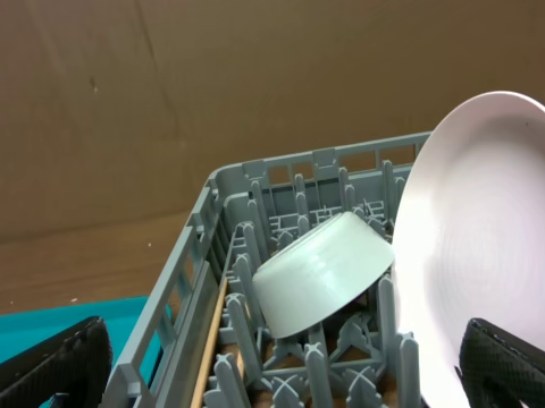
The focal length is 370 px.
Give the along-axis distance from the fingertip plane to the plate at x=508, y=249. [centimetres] approximately 10.9 centimetres
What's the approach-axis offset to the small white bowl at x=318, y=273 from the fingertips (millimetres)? approximately 126 millimetres
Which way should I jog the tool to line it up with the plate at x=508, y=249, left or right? right
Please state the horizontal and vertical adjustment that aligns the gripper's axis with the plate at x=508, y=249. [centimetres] right: 12.8 centimetres, down: 4.1 centimetres
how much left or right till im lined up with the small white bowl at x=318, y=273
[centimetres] right: 2.1 centimetres
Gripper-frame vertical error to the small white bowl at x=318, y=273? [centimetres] down: 6.9 centimetres
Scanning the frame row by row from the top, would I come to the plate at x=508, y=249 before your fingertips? yes
